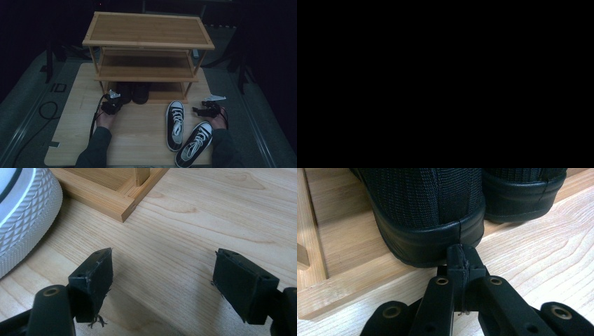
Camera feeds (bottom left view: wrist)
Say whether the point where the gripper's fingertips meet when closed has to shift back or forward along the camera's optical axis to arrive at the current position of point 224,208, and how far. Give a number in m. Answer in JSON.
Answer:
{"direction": "forward", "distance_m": 0.023}

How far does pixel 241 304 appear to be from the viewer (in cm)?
7.0

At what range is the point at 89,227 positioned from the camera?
0.414 ft

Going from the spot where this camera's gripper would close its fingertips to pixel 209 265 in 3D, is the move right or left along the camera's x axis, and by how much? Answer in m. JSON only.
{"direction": "right", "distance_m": 0.035}

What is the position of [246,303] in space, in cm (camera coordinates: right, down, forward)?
(4.4, 2.3, 6.7)

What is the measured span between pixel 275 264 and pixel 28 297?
172 millimetres

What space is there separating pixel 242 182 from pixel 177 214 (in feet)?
0.269

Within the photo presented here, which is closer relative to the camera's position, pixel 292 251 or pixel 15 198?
pixel 15 198

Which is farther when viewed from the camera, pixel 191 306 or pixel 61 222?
pixel 61 222

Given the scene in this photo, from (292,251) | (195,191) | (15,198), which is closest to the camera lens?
(15,198)

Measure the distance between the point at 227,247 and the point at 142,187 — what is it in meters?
0.087

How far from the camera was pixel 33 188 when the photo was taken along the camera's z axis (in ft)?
0.315

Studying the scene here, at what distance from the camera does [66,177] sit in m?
0.142

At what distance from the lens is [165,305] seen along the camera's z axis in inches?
3.78

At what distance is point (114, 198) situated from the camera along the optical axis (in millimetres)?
128

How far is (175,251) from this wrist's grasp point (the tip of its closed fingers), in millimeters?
14

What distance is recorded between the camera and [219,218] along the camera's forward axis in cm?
13.0

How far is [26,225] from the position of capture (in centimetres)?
9.7

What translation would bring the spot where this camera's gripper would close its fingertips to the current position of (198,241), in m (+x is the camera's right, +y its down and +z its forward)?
(0.030, -0.014, 0.006)

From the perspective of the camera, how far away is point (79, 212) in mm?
134

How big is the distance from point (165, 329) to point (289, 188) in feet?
0.577

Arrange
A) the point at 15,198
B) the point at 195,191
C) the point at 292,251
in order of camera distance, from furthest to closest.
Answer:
the point at 195,191 → the point at 292,251 → the point at 15,198

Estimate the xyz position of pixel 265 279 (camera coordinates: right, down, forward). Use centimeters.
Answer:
(4.7, 1.1, 6.0)

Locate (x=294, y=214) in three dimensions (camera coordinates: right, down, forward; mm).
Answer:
(127, -32, 132)

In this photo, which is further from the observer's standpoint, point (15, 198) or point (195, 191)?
point (195, 191)

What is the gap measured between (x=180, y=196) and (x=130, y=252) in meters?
0.074
